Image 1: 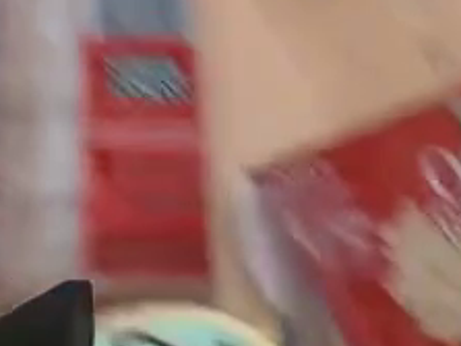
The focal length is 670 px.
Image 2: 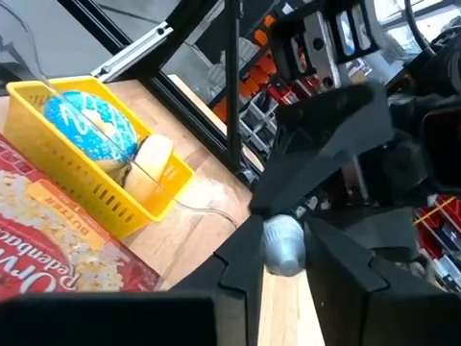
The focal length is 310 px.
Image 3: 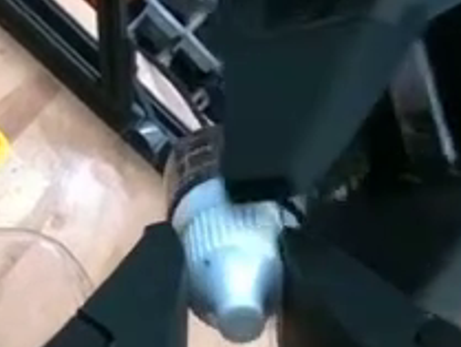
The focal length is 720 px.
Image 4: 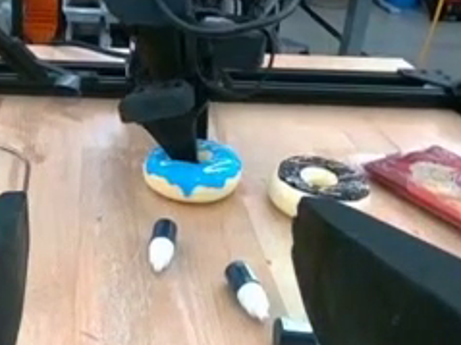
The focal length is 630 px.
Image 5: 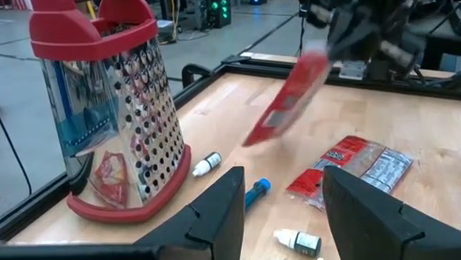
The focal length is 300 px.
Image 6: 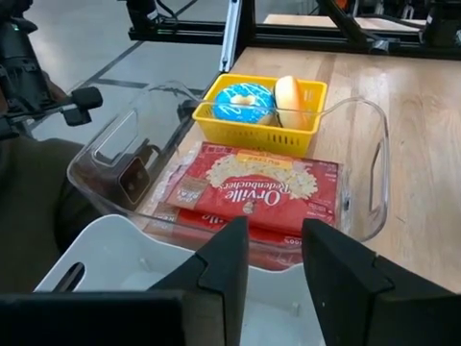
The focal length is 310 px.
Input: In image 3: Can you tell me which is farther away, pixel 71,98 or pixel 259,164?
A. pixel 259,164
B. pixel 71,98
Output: B
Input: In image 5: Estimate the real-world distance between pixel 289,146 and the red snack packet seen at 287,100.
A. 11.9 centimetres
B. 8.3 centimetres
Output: A
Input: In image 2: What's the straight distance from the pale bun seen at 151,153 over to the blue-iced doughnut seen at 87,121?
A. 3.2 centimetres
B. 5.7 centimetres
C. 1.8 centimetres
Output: B
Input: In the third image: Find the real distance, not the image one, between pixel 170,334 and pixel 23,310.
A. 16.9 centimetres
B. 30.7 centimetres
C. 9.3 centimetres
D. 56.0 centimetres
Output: B
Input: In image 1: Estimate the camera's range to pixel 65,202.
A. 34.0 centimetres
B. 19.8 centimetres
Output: B
